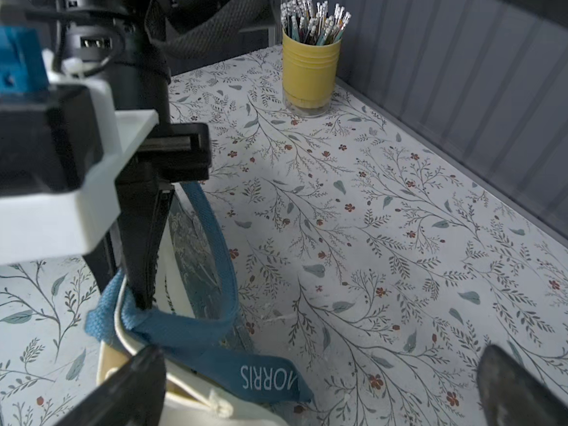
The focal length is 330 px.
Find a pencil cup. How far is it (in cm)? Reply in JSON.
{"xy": [308, 61], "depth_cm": 60.7}
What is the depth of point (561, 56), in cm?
49.8
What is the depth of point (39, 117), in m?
0.073
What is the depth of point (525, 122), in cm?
57.4
